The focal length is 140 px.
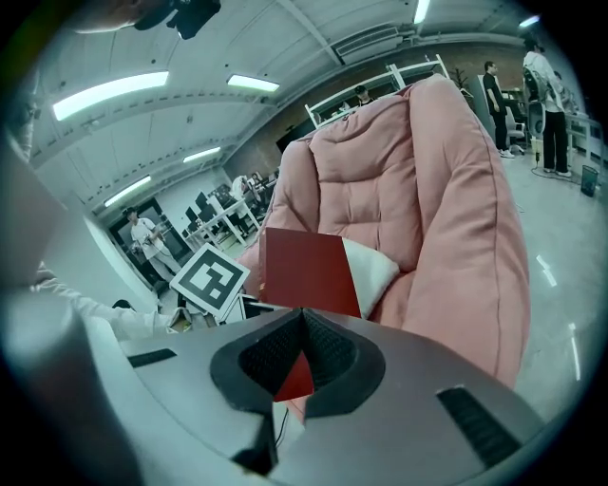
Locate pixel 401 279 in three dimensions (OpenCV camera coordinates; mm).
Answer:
(218, 84, 282)

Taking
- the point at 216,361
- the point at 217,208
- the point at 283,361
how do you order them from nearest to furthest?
the point at 216,361, the point at 283,361, the point at 217,208

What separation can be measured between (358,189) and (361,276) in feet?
0.893

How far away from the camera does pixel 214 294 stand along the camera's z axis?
0.410 ft

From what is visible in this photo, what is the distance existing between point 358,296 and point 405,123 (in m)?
0.455

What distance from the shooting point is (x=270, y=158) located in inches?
151.66

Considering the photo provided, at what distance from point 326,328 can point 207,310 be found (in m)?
0.112

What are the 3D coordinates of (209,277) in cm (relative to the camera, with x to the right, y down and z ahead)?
(-9.8, 3.7, 13.1)

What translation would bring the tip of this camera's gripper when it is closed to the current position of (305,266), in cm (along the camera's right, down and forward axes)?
(0.9, -1.5, 11.7)

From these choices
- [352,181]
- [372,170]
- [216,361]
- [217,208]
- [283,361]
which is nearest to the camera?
[216,361]

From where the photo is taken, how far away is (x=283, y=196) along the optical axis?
516 mm

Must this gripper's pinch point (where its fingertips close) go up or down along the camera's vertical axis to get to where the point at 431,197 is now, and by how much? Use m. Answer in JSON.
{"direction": "up", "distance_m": 0.143}

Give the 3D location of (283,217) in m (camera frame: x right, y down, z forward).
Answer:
(-0.073, -0.086, 0.496)

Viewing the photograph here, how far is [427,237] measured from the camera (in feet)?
0.695

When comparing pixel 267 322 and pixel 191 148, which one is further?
pixel 191 148

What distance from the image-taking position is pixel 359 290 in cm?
29.5

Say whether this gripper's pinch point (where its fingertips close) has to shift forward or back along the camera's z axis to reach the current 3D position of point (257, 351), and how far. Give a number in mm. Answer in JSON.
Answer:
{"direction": "back", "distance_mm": 44}

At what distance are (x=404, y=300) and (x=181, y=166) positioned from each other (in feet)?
17.252

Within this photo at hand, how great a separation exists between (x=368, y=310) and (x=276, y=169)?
14.661 ft

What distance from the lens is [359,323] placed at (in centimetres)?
8.4

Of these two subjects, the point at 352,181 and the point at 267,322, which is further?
the point at 352,181

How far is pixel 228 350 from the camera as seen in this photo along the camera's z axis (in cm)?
5.2

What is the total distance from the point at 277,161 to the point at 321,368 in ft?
14.853

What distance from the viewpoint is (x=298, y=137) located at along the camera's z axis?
3.022 m

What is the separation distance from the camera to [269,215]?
521 mm

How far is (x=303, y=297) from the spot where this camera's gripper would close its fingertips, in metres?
0.096

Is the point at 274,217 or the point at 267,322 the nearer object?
the point at 267,322
